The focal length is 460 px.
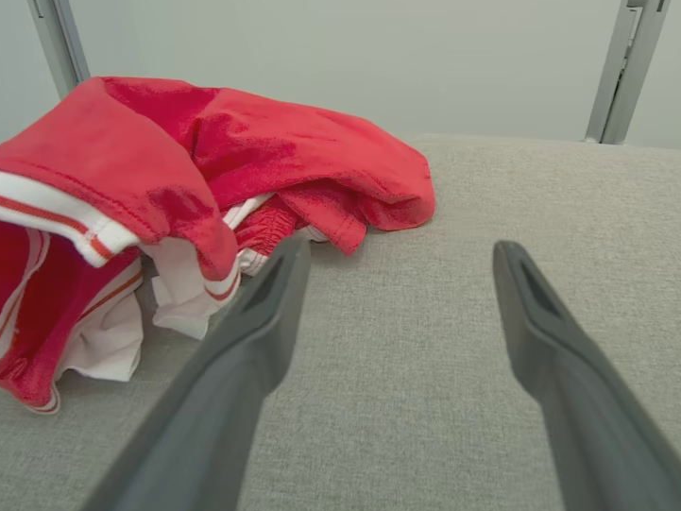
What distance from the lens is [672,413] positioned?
21.7 centimetres

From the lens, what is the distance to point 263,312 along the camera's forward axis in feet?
0.275

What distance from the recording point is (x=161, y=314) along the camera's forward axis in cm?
26.3

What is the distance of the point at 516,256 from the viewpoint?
0.094 meters

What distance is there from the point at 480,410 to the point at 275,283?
17.5cm

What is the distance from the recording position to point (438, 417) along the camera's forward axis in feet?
0.747

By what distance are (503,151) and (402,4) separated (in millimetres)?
434

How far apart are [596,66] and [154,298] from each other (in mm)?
786

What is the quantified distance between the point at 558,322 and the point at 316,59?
0.838 m

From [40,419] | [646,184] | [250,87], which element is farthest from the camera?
[250,87]

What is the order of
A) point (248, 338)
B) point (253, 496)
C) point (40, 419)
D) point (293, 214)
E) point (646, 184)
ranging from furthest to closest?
1. point (646, 184)
2. point (293, 214)
3. point (40, 419)
4. point (253, 496)
5. point (248, 338)

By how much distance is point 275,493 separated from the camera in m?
0.210

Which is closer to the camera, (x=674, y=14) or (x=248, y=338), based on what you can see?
(x=248, y=338)

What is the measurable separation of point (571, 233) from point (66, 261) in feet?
1.067

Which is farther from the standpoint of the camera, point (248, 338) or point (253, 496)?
point (253, 496)

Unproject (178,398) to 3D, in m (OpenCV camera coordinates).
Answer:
(-0.023, 0.020, 0.069)

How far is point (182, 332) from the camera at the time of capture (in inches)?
10.51

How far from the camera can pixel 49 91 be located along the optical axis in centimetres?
78.4

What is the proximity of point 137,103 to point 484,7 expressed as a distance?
2.062 feet

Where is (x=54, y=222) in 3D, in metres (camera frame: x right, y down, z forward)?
(-0.104, -0.012, 0.175)

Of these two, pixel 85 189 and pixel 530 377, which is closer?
pixel 530 377

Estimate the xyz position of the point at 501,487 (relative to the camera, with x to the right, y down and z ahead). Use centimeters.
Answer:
(7.2, 10.4, 20.3)

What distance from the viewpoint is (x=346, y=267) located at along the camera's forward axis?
0.309 meters
